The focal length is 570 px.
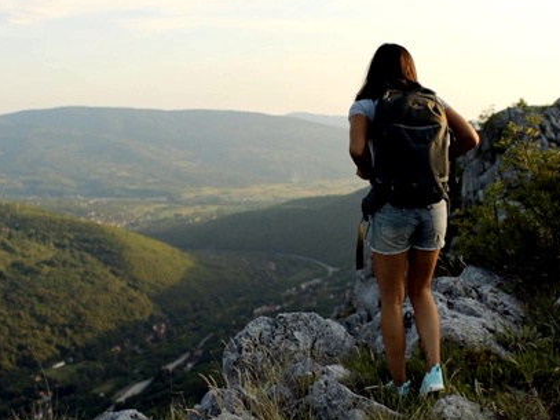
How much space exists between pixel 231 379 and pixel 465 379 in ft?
9.34

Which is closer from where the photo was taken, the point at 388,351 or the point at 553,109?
the point at 388,351

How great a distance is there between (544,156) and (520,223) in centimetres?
103

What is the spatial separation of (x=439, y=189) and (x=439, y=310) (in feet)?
7.71

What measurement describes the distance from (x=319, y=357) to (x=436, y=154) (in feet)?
10.2

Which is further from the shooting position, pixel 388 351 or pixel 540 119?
pixel 540 119

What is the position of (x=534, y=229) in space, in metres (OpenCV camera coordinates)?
(3.49, 0.26, 7.56)

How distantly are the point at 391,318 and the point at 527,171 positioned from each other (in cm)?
437

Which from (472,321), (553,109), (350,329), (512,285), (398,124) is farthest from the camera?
(553,109)

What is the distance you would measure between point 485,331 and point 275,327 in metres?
2.67

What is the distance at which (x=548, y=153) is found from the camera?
306 inches

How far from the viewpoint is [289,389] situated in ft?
17.9

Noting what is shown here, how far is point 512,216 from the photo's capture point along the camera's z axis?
791 cm

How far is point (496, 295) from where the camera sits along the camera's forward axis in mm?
7012

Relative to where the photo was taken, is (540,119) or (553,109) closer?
(540,119)

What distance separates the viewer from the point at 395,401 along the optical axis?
4691 millimetres

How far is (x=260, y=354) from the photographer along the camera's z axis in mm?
6614

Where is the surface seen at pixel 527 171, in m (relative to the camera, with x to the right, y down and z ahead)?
(3.56, -0.55, 7.94)

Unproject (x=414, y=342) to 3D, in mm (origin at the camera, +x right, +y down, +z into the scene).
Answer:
(1407, 1377, 5842)

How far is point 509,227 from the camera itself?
25.6 feet

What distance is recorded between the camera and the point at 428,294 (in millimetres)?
4884

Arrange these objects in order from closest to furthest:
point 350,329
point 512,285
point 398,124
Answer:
point 398,124 < point 512,285 < point 350,329

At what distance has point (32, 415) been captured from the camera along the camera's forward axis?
5.42m
